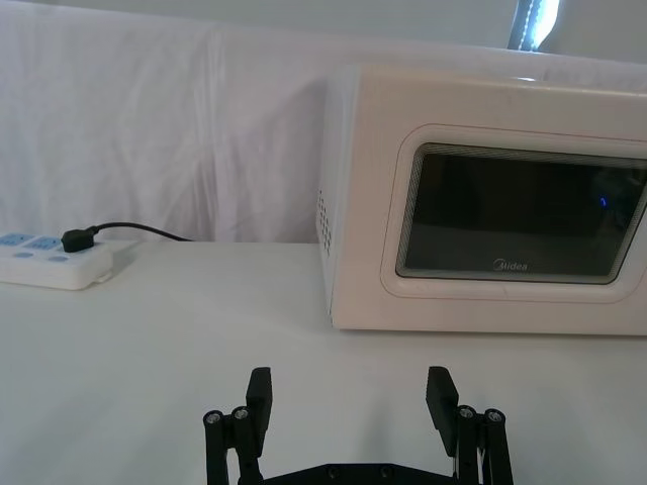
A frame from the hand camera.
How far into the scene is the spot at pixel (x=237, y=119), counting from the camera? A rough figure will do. ~24 in
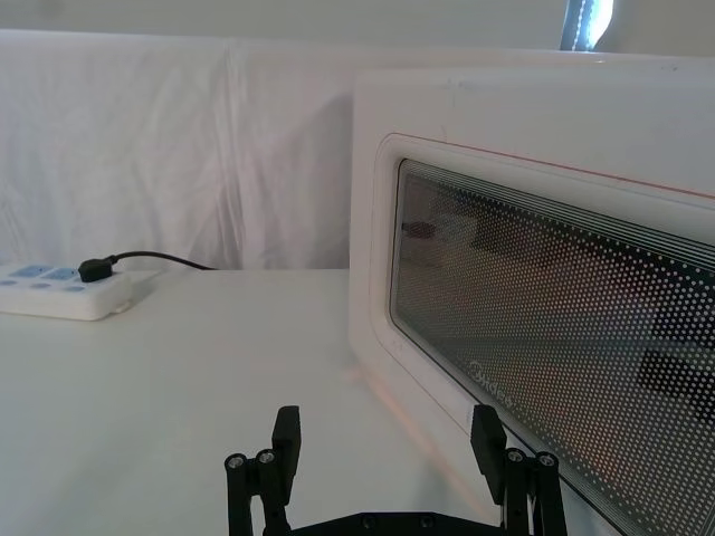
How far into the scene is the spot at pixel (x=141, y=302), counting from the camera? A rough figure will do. ~20 in
